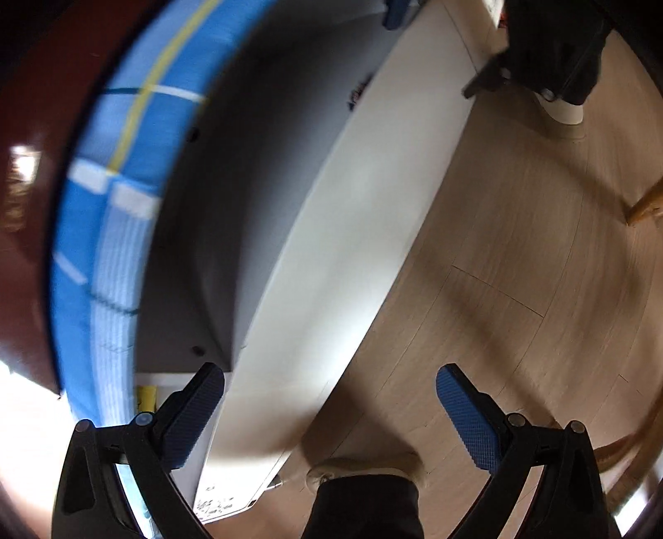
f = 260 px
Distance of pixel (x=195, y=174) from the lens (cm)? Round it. 44
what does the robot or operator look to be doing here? Probably reaching the gripper toward an open drawer-like compartment, though the exact task isn't clear.
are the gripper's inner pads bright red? No, the inner pads are dark blue.
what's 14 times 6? 14 times 6 is 84.
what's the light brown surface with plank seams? wood-look floor
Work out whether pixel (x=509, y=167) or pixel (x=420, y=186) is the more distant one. pixel (x=509, y=167)
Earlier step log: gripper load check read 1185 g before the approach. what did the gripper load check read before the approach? 1185 g
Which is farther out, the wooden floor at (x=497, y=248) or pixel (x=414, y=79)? wooden floor at (x=497, y=248)
